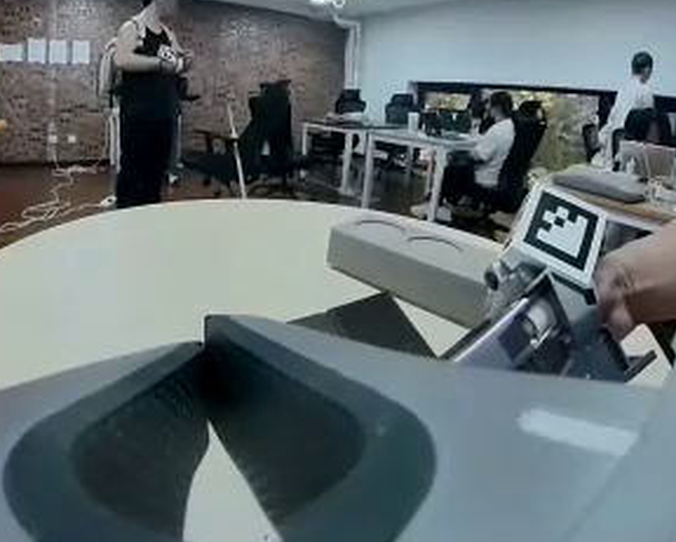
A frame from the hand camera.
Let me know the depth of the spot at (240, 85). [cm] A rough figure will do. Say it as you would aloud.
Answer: Four hundred seventeen centimetres
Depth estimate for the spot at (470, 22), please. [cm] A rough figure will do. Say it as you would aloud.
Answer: Four hundred one centimetres
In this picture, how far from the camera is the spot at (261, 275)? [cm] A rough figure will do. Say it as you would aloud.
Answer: Fifty-four centimetres
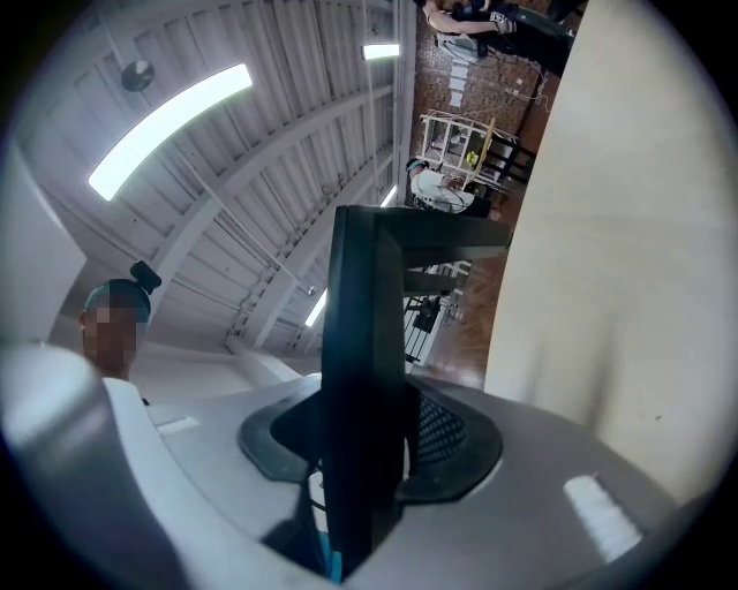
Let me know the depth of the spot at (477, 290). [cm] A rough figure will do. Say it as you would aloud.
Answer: Two hundred forty-six centimetres
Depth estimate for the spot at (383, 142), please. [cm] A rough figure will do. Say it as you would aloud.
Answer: Three hundred forty-three centimetres
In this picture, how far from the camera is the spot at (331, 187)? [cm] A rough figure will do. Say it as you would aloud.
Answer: Two hundred seventy-nine centimetres
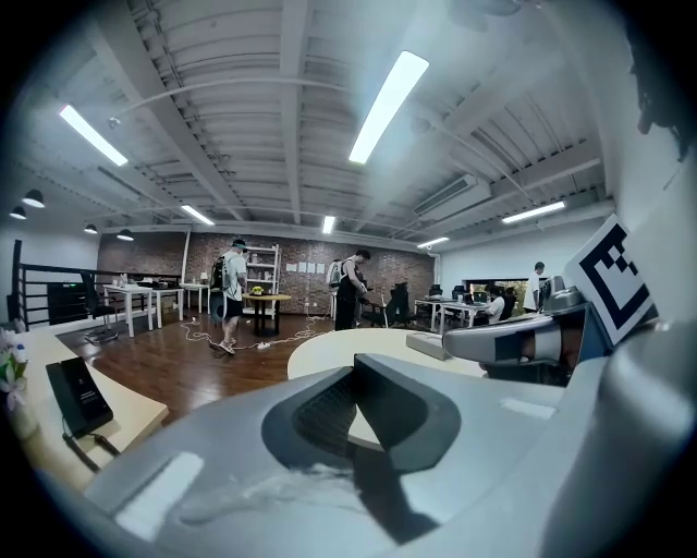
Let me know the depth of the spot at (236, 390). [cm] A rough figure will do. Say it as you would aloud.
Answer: One hundred fourteen centimetres
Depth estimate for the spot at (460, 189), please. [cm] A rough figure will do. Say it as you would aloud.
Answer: Two hundred eleven centimetres
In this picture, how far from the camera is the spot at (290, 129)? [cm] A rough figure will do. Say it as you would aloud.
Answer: One hundred thirty-three centimetres
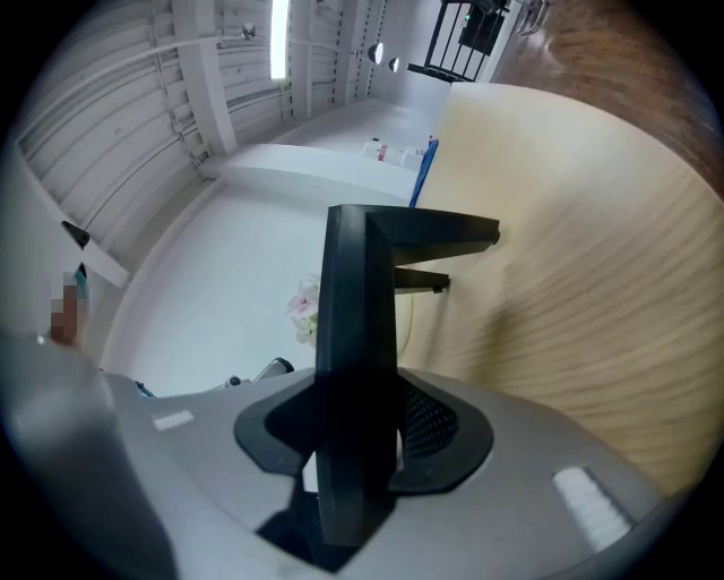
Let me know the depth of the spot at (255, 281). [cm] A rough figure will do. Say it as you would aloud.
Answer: One hundred three centimetres
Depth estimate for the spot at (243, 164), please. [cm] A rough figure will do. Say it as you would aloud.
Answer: One hundred sixteen centimetres
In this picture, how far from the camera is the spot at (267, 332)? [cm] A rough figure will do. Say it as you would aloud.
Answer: Ninety-two centimetres
